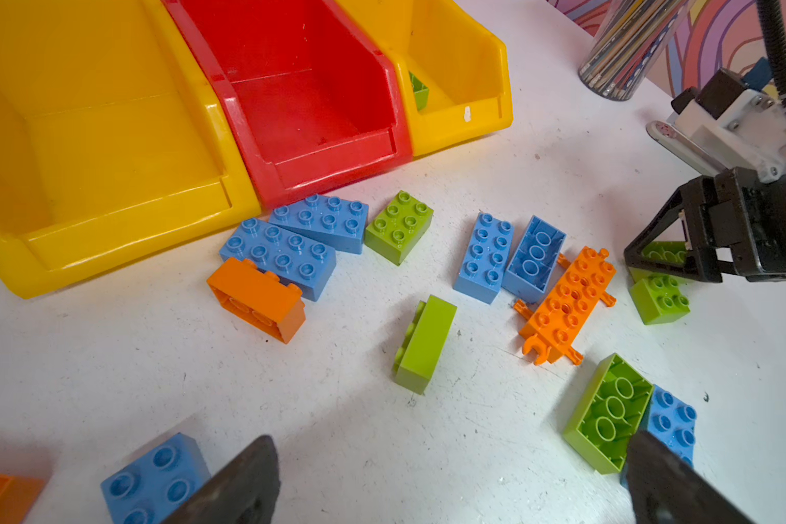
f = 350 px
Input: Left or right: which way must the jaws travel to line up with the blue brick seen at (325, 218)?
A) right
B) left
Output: B
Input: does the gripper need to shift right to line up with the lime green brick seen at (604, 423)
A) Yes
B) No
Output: A
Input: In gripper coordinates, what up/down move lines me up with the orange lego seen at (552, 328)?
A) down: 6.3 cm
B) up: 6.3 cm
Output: A
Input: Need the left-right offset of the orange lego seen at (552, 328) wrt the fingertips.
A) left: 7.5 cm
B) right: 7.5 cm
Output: B
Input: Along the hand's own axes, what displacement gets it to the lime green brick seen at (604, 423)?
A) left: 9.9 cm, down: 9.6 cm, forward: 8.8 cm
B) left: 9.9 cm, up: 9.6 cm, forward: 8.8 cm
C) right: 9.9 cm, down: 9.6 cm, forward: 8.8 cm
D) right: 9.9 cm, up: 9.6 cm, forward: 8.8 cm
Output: C
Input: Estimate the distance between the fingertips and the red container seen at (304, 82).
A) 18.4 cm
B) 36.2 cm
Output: B
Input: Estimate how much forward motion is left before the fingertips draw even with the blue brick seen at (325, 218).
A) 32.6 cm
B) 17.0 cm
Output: B
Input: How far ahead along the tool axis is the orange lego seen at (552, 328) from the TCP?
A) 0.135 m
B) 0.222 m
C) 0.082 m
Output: A
